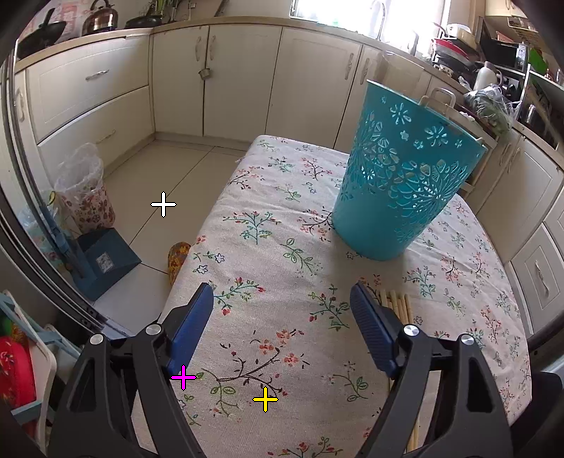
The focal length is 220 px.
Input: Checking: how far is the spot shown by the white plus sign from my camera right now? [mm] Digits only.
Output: 832
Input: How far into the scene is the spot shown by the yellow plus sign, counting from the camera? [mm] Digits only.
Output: 111
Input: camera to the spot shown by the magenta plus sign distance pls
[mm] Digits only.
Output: 109
